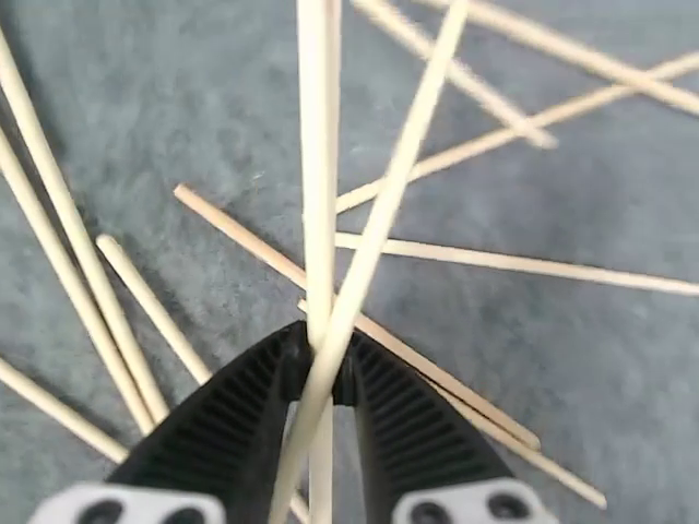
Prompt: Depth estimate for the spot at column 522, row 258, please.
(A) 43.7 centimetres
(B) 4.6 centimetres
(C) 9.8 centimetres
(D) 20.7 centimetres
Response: D

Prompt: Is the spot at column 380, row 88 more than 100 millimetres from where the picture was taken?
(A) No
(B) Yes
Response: B

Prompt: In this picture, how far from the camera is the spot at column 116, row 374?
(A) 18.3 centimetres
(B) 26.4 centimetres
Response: A

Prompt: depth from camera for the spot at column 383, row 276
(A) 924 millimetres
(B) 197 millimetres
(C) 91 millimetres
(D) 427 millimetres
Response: B

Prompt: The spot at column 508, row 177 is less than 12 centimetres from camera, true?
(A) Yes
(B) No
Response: B

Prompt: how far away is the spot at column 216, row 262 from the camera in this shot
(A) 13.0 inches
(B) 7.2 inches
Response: B

